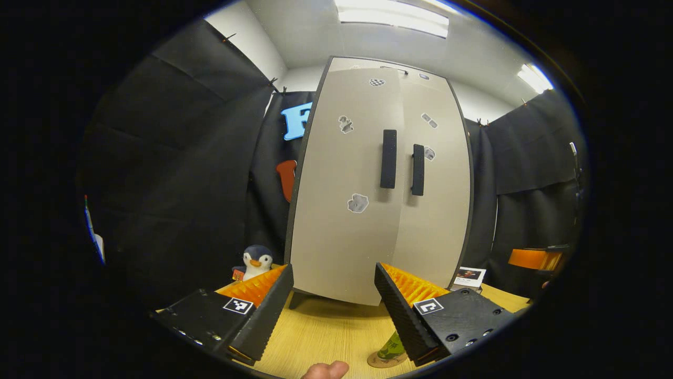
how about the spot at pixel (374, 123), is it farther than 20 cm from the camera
yes
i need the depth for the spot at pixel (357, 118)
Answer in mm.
~395 mm
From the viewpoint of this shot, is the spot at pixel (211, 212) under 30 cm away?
no
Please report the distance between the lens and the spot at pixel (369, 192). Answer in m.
~0.351 m
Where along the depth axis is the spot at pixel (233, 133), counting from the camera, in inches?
~28.5 in
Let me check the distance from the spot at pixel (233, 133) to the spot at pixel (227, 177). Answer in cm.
~26.8 cm
